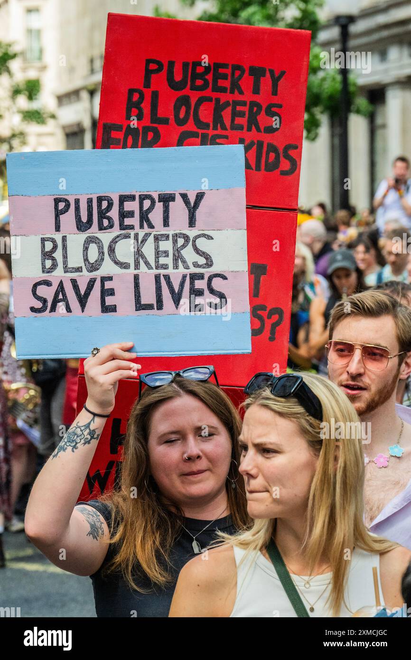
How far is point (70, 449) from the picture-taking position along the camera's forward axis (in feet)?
8.45

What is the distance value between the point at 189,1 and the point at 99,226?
19772mm

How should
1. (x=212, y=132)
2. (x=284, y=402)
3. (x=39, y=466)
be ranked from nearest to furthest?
1. (x=284, y=402)
2. (x=212, y=132)
3. (x=39, y=466)

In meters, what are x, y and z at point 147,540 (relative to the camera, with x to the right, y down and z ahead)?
(-0.16, 0.58, 2.71)

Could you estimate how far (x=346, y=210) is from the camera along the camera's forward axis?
1348 cm

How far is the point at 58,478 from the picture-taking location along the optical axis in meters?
2.53

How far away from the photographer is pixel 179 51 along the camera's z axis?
3365mm

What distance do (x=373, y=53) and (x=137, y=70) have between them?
63.4 feet

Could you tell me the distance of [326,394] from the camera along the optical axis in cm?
236

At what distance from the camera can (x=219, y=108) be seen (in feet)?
11.1

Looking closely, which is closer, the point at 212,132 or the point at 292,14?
the point at 212,132

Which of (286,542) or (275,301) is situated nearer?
(286,542)

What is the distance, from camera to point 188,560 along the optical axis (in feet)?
8.90

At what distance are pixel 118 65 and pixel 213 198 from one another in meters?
0.76

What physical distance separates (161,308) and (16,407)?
15.1 feet

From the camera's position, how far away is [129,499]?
2787mm

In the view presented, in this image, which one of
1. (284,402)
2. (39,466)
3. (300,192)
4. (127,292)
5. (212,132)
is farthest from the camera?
(300,192)

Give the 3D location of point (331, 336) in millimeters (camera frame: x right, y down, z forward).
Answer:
(400, 22, 3148)

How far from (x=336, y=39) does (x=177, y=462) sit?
21.5 meters

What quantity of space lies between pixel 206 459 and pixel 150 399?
24cm

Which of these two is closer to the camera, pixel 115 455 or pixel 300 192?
pixel 115 455

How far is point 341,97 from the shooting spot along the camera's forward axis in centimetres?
1440

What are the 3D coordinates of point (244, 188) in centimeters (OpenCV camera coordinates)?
(12, -42, 293)
